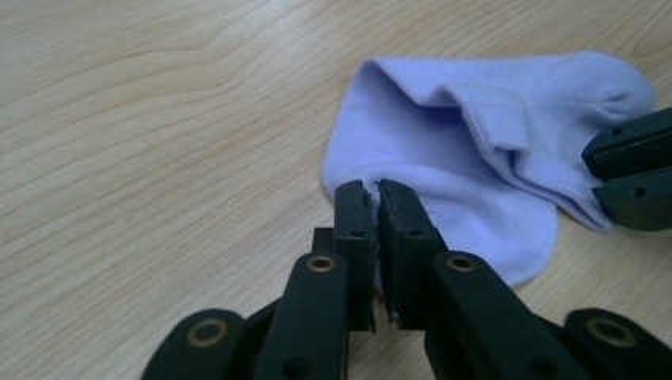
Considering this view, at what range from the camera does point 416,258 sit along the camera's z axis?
74 mm

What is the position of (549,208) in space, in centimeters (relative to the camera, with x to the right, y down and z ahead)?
(7.4, 0.6, 11.8)

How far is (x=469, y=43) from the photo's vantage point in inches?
6.34

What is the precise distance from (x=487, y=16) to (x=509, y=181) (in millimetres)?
103

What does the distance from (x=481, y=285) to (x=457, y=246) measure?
0.032 metres

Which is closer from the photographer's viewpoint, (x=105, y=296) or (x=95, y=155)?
(x=105, y=296)

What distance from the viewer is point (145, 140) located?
0.410 feet

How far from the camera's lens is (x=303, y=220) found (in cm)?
11.4

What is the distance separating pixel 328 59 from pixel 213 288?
0.343ft

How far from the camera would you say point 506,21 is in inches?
6.72

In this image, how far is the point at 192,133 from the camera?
0.128 metres

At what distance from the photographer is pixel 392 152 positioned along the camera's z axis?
12.0cm

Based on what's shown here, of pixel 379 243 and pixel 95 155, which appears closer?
pixel 379 243

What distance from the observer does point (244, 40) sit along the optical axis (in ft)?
0.502

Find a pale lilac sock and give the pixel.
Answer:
(476,149)

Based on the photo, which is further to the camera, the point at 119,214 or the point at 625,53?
the point at 625,53

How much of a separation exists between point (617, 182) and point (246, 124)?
129 millimetres

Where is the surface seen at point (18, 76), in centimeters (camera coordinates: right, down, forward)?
(-12.6, -4.5, 13.5)
